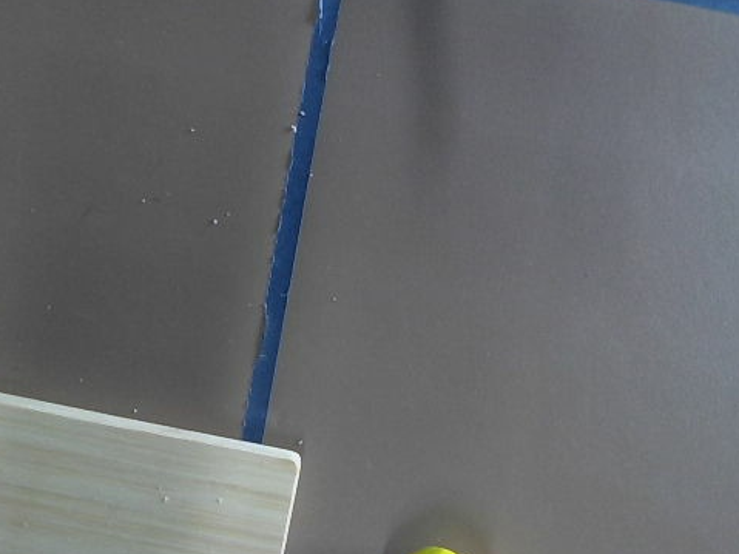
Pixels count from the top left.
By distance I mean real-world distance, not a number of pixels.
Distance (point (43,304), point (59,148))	7.3 centimeters.
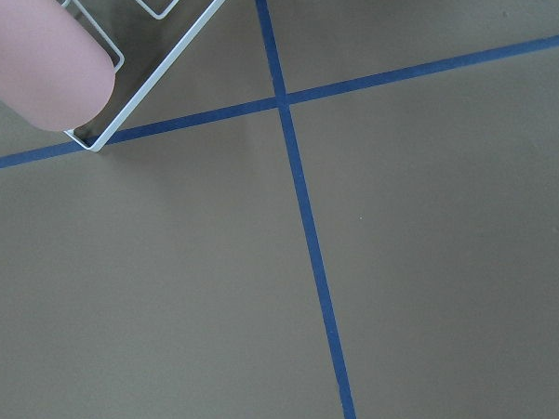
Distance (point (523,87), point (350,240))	19.9 centimeters.
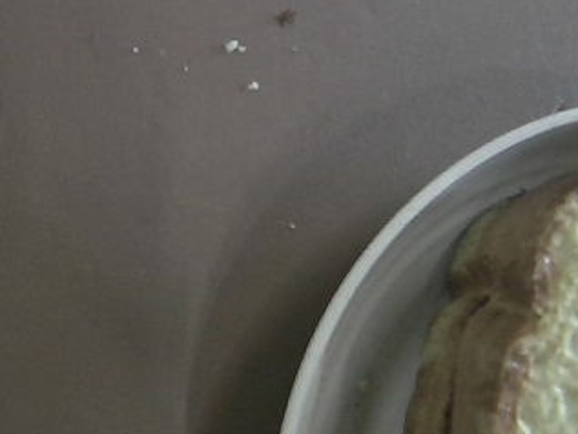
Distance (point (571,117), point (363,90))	5.0 centimeters.
